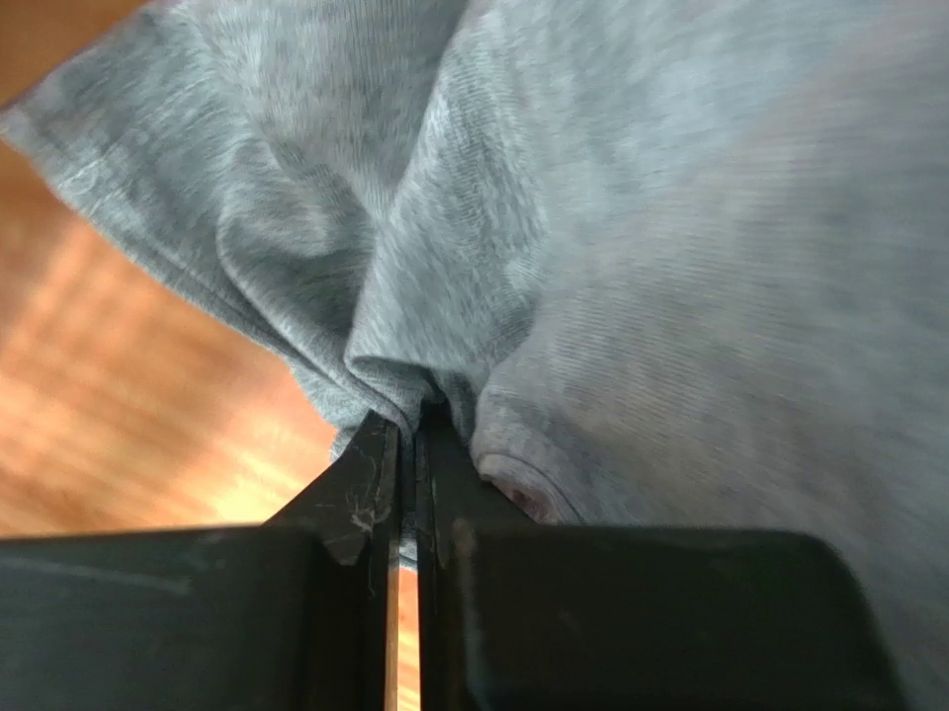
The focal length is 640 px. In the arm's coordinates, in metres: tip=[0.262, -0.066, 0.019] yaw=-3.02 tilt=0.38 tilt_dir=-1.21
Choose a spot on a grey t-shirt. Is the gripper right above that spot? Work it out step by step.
Grey t-shirt: at (574, 210)
Where the gripper would land: (415, 409)
Gap right in the picture ≈ 0.032 m
Gap up in the picture ≈ 0.053 m
Picture right, in the arm's axes = (cos(yaw), sin(yaw)) = (cos(-3.02), sin(-3.02)) = (-0.993, -0.121)
Picture up, in the arm's axes = (-sin(yaw), cos(yaw)) = (0.121, -0.993)
Move = gap right · picture right + gap up · picture up = 0.032 · (-0.993, -0.121) + 0.053 · (0.121, -0.993) = (-0.025, -0.057) m
Target = tip + move = (0.262, -0.066) + (-0.025, -0.057) = (0.237, -0.123) m
Length of the move = √((-0.025)² + (-0.057)²) = 0.062 m
Lined up (within 0.02 m)? 0.062 ≥ 0.02, so no
